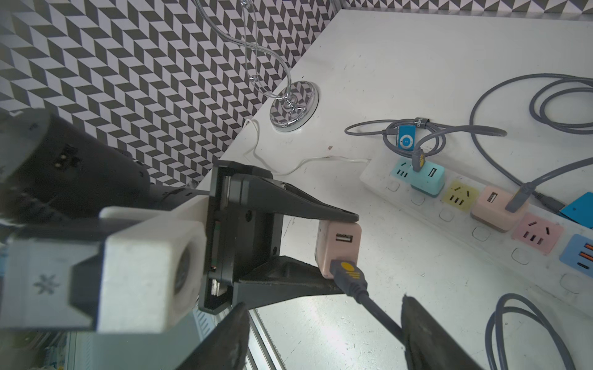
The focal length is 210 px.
Of the teal charger near column 428, row 180 and the pink USB charger cube near column 336, row 246, the lower depth value goes to the pink USB charger cube.
Of the grey USB plug near column 348, row 277 and the white power strip near column 394, row 188, the lower depth value goes to the grey USB plug.
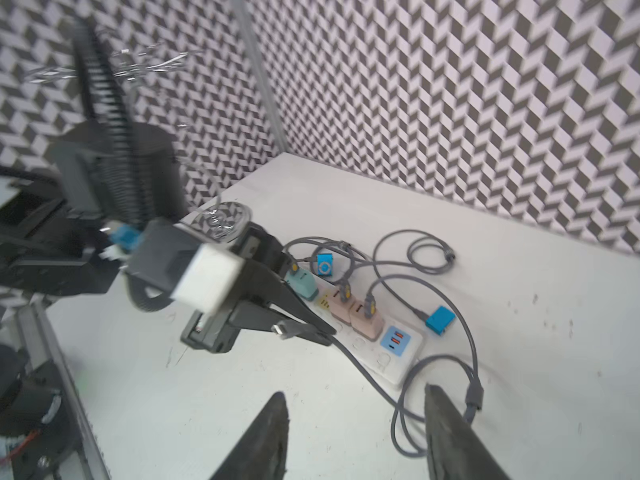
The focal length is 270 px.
Of the white power strip near column 399, row 367 and the surface at column 183, row 122, the lower depth value goes to the white power strip near column 399, row 367.
Of the surface at column 617, row 21 and the surface at column 247, row 178, the lower depth value goes to the surface at column 617, row 21.
